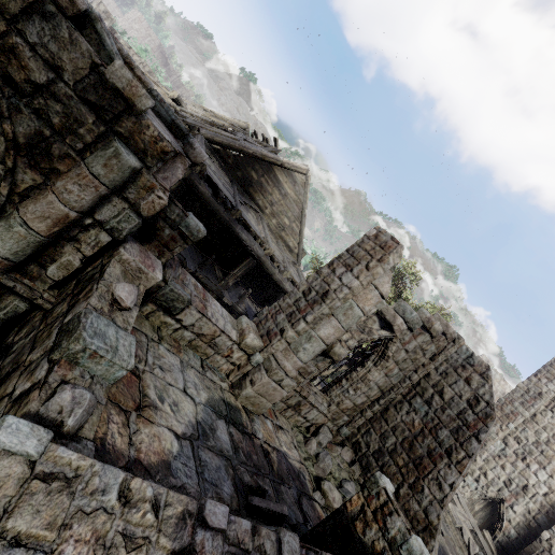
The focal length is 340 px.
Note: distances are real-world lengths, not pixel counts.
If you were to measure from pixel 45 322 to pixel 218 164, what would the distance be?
1044 cm

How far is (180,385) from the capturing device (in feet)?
21.6

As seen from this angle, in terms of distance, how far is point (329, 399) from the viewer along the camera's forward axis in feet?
36.9

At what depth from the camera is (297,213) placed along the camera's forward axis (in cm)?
1696

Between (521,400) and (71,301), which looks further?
(521,400)

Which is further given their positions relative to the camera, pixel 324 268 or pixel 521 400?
pixel 521 400

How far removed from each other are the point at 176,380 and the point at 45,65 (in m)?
5.10

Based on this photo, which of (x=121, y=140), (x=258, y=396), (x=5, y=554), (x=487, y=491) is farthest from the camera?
(x=487, y=491)

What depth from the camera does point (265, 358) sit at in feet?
28.2

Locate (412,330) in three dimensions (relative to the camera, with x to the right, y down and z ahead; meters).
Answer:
(4.17, 1.61, 10.39)

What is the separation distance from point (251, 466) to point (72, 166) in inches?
235

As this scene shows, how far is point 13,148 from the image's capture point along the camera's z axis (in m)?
4.12

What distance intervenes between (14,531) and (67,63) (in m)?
4.31

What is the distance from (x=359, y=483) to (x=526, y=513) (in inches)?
429

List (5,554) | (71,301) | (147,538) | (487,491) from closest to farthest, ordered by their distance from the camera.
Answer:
(5,554) < (147,538) < (71,301) < (487,491)

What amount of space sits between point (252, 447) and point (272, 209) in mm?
11245

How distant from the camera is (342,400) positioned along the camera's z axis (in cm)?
1118

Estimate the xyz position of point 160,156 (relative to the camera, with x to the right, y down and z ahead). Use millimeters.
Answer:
(-1563, -1649, 4705)

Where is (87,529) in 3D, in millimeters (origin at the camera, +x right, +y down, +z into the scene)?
(-1246, 1663, 2464)

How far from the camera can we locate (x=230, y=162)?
47.3 feet

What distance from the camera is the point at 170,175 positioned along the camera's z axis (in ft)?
16.7

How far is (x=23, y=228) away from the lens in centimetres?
443

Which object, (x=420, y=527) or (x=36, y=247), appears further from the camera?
(x=420, y=527)
